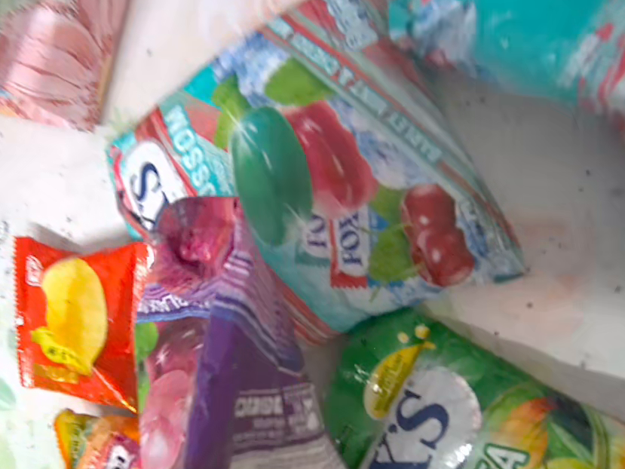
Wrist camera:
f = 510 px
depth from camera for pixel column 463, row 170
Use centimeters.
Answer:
19.5 centimeters
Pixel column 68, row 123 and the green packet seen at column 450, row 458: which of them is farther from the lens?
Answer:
pixel column 68, row 123
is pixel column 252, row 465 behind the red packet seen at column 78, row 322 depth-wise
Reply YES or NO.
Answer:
NO
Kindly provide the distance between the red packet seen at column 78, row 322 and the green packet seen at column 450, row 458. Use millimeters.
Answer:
174 millimeters
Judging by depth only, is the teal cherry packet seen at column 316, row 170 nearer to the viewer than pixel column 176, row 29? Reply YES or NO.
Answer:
YES
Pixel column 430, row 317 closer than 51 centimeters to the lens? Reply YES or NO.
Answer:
YES
